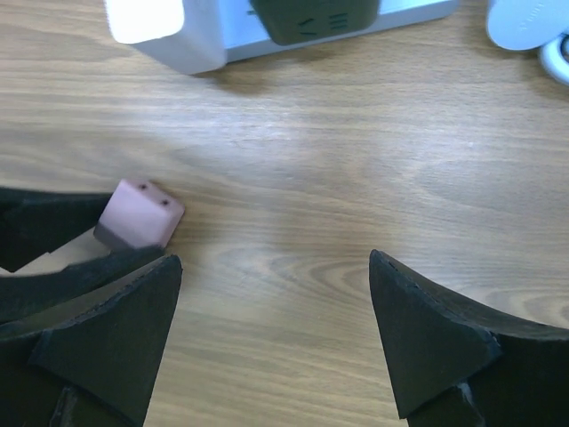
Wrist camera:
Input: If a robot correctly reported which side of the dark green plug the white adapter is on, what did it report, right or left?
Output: left
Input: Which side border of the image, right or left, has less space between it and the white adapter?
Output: left
